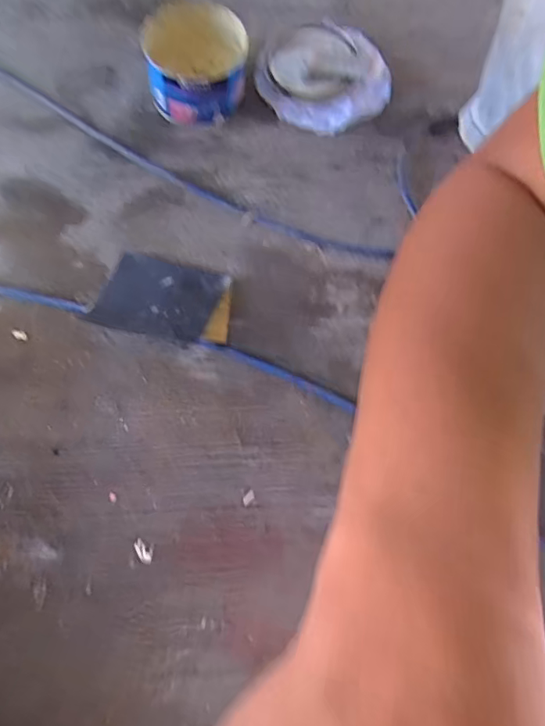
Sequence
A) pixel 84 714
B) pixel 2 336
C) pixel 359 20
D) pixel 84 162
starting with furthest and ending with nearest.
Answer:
pixel 359 20, pixel 84 162, pixel 2 336, pixel 84 714

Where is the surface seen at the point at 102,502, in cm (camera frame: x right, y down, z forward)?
(-18.1, 14.8, 55.5)

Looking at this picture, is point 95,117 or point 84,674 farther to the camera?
point 95,117

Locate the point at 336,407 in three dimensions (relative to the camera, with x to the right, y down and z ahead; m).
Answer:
(0.070, 0.049, 0.600)

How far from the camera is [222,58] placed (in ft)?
2.373

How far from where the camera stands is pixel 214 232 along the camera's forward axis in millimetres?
659

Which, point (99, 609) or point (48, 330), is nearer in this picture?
point (99, 609)

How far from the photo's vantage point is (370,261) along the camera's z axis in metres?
0.675

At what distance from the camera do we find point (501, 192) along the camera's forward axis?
235 mm

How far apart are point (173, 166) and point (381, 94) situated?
1.041ft

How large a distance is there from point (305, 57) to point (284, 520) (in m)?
0.637

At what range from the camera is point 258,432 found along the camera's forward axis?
0.592m

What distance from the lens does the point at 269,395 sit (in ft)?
1.974

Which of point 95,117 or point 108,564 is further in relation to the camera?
point 95,117

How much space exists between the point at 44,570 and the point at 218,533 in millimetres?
181

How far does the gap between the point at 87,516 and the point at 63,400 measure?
0.132 m

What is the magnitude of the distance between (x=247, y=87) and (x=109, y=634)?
2.348 ft

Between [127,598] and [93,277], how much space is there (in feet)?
1.199

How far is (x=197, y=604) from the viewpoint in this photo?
53.3 cm

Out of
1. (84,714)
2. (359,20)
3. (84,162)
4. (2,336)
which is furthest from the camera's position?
(359,20)

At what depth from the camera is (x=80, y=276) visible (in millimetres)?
631

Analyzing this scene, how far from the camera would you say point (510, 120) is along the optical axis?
10.36 inches

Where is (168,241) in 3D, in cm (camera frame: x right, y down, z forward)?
(-13.4, -15.6, 66.4)
